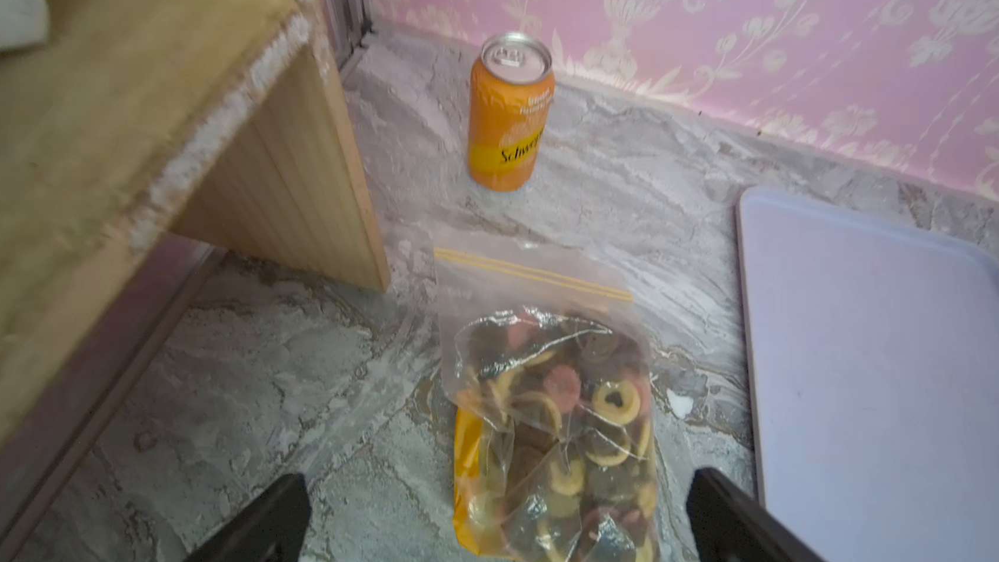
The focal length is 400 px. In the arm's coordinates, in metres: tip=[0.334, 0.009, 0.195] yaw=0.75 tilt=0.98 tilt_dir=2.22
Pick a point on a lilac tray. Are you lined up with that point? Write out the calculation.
Lilac tray: at (911, 416)
Where the gripper would land if lowered vertically: (464, 493)
Gap right in the image ~ 0.356 m
Gap up in the image ~ 0.049 m
Image right, in the arm's axes = (cos(yaw), sin(yaw)) = (cos(0.75), sin(0.75)) = (0.732, 0.682)
Image up, in the arm's axes = (-sin(yaw), cos(yaw)) = (-0.682, 0.732)
Move = gap right * image right + gap up * image up = 0.356 * (0.732, 0.682) + 0.049 * (-0.682, 0.732) = (0.227, 0.279) m
Goal = tip + move = (0.334, 0.009) + (0.227, 0.279) = (0.561, 0.288) m
Distance to move = sqrt(0.227**2 + 0.279**2) = 0.360 m
Lined up (within 0.02 m)? 0.360 >= 0.02, so no
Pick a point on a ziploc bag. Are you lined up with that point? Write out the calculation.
Ziploc bag: at (546, 352)
Where the gripper would land if lowered vertically: (464, 493)
Gap right in the image ~ 0.052 m
Gap up in the image ~ 0.080 m
Image right, in the arm's axes = (cos(yaw), sin(yaw)) = (cos(0.75), sin(0.75)) = (0.732, 0.682)
Image up, in the arm's axes = (-sin(yaw), cos(yaw)) = (-0.682, 0.732)
Move = gap right * image right + gap up * image up = 0.052 * (0.732, 0.682) + 0.080 * (-0.682, 0.732) = (-0.016, 0.094) m
Goal = tip + move = (0.334, 0.009) + (-0.016, 0.094) = (0.318, 0.103) m
Distance to move = sqrt((-0.016)**2 + 0.094**2) = 0.095 m
Lined up (within 0.02 m)? 0.095 >= 0.02, so no
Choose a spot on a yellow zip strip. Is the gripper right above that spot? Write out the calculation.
Yellow zip strip: at (440, 254)
Where the gripper would land if lowered vertically: (464, 493)
Gap right in the image ~ -0.026 m
Gap up in the image ~ 0.169 m
Image right, in the arm's axes = (cos(yaw), sin(yaw)) = (cos(0.75), sin(0.75)) = (0.732, 0.682)
Image up, in the arm's axes = (-sin(yaw), cos(yaw)) = (-0.682, 0.732)
Move = gap right * image right + gap up * image up = -0.026 * (0.732, 0.682) + 0.169 * (-0.682, 0.732) = (-0.134, 0.106) m
Goal = tip + move = (0.334, 0.009) + (-0.134, 0.106) = (0.200, 0.115) m
Distance to move = sqrt((-0.134)**2 + 0.106**2) = 0.171 m
Lined up (within 0.02 m)? 0.171 >= 0.02, so no
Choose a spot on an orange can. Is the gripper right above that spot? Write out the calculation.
Orange can: at (510, 77)
Where the gripper would land if lowered vertically: (464, 493)
Gap right in the image ~ 0.019 m
Gap up in the image ~ 0.242 m
Image right, in the arm's axes = (cos(yaw), sin(yaw)) = (cos(0.75), sin(0.75)) = (0.732, 0.682)
Image up, in the arm's axes = (-sin(yaw), cos(yaw)) = (-0.682, 0.732)
Move = gap right * image right + gap up * image up = 0.019 * (0.732, 0.682) + 0.242 * (-0.682, 0.732) = (-0.151, 0.190) m
Goal = tip + move = (0.334, 0.009) + (-0.151, 0.190) = (0.183, 0.199) m
Distance to move = sqrt((-0.151)**2 + 0.190**2) = 0.243 m
Lined up (within 0.02 m)? 0.243 >= 0.02, so no
